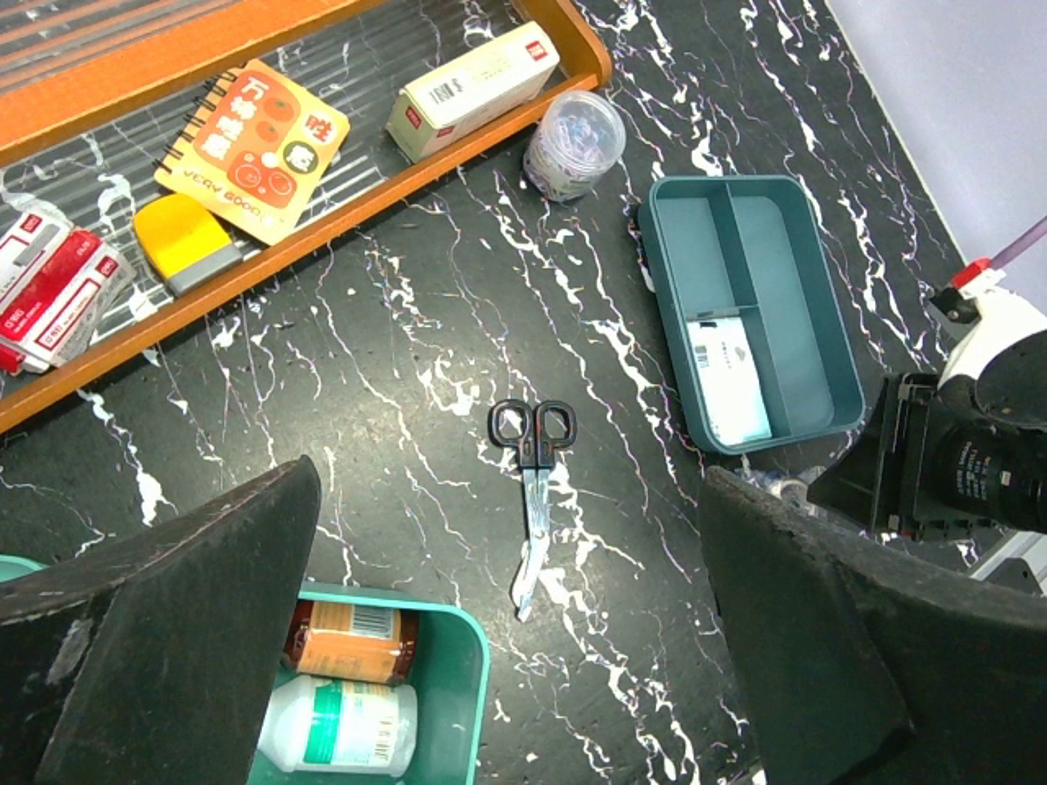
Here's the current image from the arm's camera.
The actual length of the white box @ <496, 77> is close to 12.5 cm.
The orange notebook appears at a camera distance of 39.4 cm.
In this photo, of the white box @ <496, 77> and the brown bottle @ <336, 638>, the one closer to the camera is the brown bottle.
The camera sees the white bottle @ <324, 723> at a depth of 32.0 cm.
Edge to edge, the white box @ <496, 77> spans 4.4 cm.
